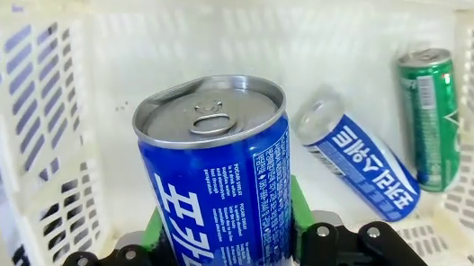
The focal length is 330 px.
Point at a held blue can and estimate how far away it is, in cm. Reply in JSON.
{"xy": [222, 195], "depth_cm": 9.8}
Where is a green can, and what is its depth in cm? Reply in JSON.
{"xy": [430, 119], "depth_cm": 24.1}
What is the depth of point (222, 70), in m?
0.275
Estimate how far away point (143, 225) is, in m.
0.318
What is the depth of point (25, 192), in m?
0.169
